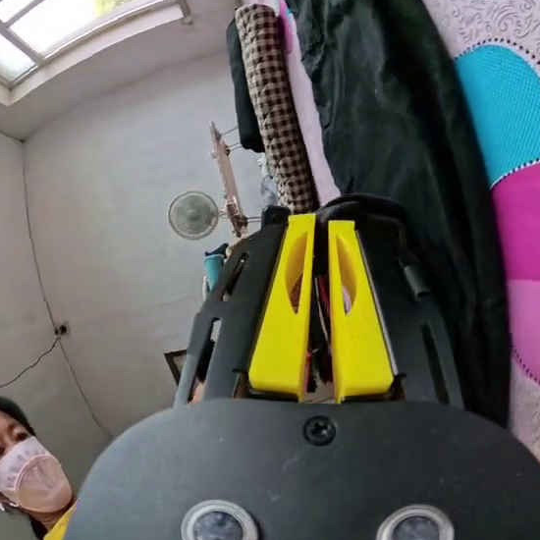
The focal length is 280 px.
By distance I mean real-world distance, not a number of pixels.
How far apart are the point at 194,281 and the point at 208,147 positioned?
1.082m

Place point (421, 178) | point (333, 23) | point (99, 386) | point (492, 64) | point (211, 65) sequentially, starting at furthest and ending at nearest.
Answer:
point (99, 386) > point (211, 65) > point (333, 23) > point (421, 178) > point (492, 64)

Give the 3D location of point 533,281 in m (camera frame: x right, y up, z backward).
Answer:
(0.133, -0.013, -0.100)

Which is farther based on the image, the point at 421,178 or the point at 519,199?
the point at 421,178

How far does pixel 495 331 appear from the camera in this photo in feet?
0.420

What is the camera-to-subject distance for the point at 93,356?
245.0cm

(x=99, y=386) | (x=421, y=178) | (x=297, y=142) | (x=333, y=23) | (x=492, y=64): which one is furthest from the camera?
(x=99, y=386)

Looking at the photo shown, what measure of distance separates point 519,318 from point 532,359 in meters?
0.028

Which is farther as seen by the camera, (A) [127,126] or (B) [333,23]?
(A) [127,126]

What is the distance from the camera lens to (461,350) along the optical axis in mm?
149

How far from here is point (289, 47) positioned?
47.1 cm

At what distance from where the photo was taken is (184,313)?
7.525 ft

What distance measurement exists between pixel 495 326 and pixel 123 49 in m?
2.591

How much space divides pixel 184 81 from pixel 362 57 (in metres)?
2.452

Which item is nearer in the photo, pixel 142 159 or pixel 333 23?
pixel 333 23

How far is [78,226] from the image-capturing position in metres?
2.232

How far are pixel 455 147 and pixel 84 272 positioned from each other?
9.345ft

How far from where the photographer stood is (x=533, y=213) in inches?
3.51

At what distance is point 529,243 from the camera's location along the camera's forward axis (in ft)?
0.320

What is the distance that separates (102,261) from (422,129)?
2674 mm

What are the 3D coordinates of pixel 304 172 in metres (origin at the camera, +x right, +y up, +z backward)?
(0.083, 0.240, -0.646)

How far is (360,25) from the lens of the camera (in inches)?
5.20

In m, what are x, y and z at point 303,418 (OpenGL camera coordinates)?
(0.006, -0.030, -0.052)
